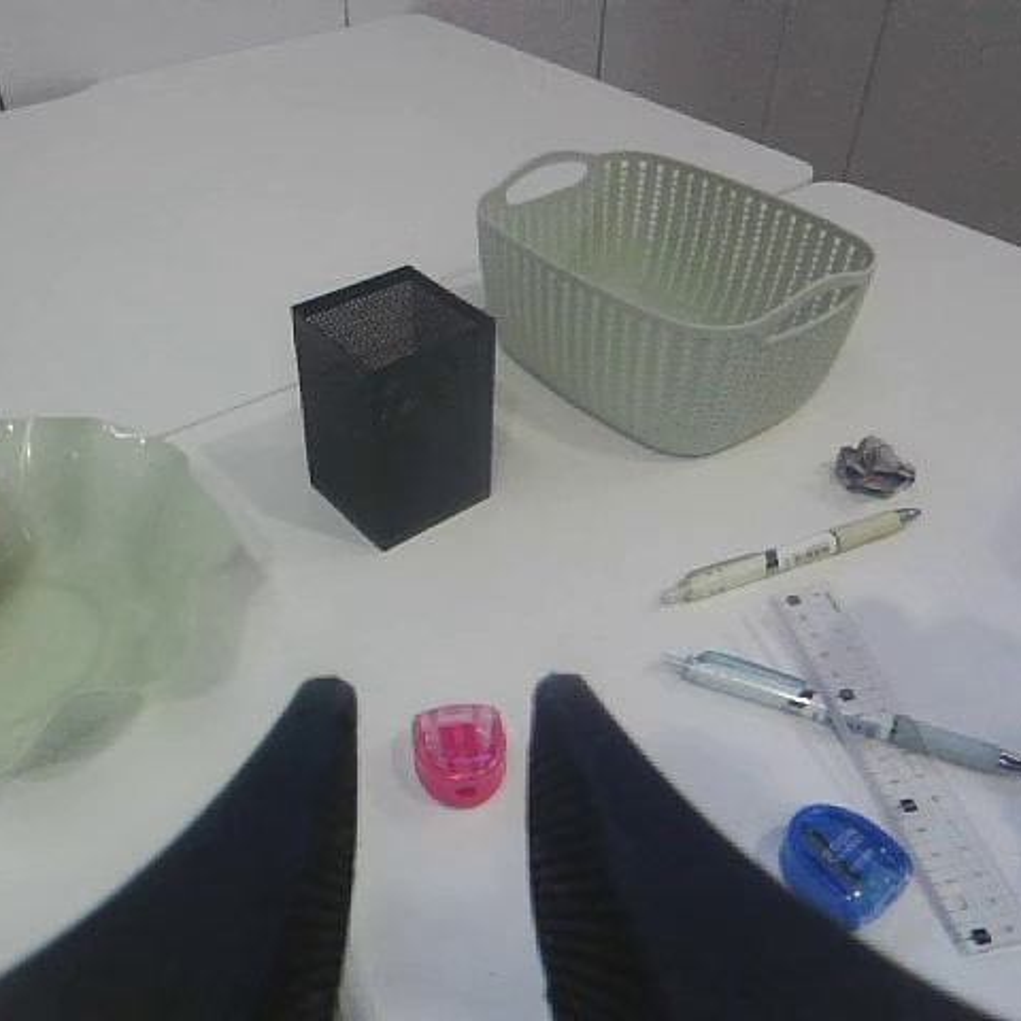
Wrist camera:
The pink sharpener at [460, 754] is roughly 3.6 centimetres across.
The z-distance from the camera to the pink sharpener at [460, 754] is 40.9 centimetres.
